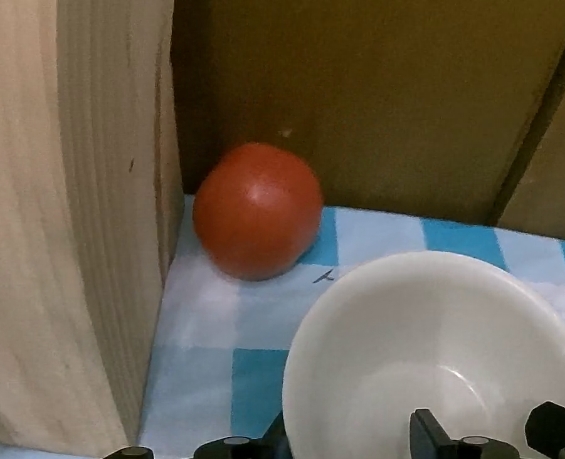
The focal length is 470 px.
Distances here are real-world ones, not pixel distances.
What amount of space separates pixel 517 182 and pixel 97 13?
26.1 centimetres

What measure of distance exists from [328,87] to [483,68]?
0.084 m

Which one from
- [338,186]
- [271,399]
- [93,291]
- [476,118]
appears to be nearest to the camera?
[93,291]

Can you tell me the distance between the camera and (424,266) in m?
0.160

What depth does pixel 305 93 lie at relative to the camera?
0.813ft

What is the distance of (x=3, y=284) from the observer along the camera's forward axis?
0.408 feet

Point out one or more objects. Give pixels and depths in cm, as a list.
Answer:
- wooden knife block [18,170]: 10.6 cm
- red tomato [256,211]: 21.9 cm
- white bowl [441,364]: 16.8 cm

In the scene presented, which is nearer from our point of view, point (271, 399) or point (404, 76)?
point (271, 399)

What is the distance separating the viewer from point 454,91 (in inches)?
9.44

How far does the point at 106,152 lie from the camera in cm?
13.5

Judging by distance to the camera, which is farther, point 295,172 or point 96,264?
point 295,172

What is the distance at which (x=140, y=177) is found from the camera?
0.177 meters

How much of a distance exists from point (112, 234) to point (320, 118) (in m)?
0.147

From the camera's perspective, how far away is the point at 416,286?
0.529ft

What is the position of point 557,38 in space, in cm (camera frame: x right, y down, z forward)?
(13.9, -11.1, 20.7)

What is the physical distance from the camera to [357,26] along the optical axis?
21.9 cm

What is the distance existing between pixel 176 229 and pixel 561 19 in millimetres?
239

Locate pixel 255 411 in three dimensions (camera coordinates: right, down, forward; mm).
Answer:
(-14, 80, 199)
